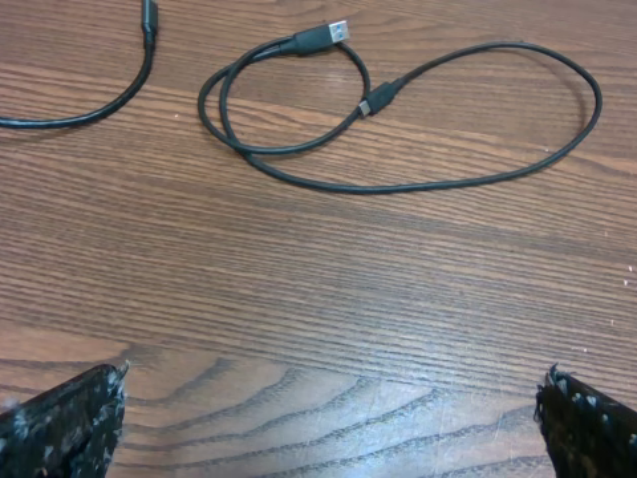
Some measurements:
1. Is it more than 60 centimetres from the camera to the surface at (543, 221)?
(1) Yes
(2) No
(2)
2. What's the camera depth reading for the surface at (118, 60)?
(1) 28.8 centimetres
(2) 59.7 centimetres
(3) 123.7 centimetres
(1)
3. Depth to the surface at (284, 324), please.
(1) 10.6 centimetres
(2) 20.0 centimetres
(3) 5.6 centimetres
(2)
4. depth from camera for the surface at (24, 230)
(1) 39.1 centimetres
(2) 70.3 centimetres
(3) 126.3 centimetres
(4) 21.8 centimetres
(4)
